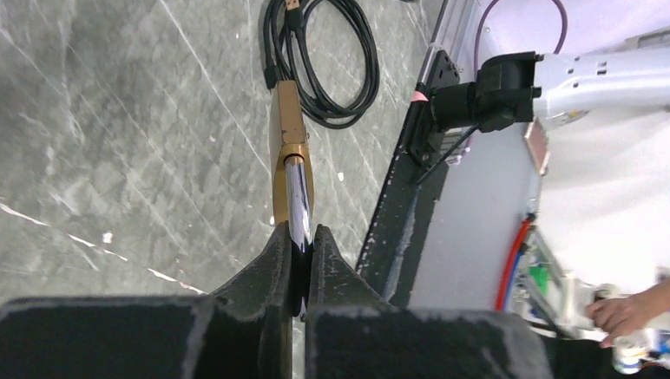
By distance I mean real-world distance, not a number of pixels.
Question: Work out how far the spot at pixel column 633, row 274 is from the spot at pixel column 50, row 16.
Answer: about 2.467 m

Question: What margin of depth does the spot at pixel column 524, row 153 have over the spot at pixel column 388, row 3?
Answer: about 0.382 m

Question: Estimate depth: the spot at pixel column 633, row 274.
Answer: about 1.932 m

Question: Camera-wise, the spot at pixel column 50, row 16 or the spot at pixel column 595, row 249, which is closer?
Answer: the spot at pixel column 50, row 16

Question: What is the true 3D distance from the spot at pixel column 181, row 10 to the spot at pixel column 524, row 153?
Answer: about 0.823 m

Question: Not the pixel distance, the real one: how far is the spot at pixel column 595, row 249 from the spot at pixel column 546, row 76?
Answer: about 1.798 m

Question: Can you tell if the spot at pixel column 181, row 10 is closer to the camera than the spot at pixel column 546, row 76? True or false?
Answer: true

